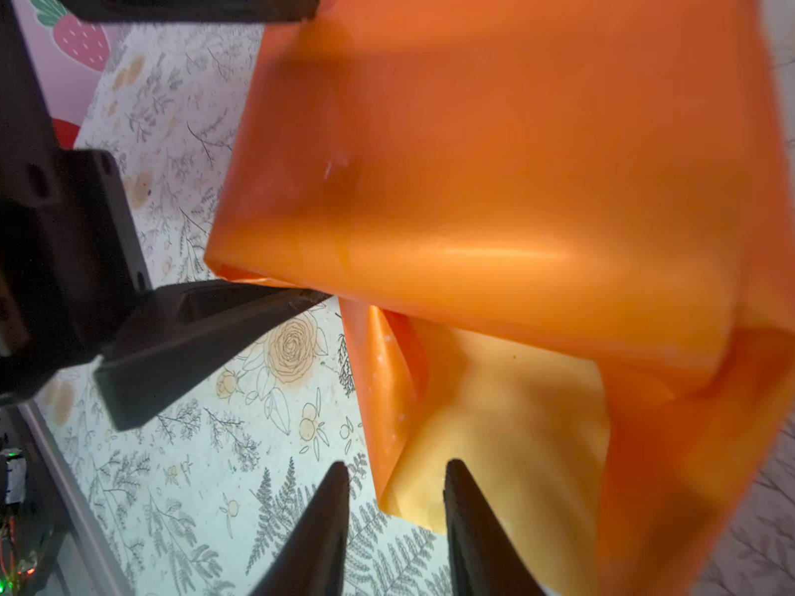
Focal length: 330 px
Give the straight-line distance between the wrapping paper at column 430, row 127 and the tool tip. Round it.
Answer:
0.09 m
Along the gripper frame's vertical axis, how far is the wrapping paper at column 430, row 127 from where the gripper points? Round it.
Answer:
0.09 m up
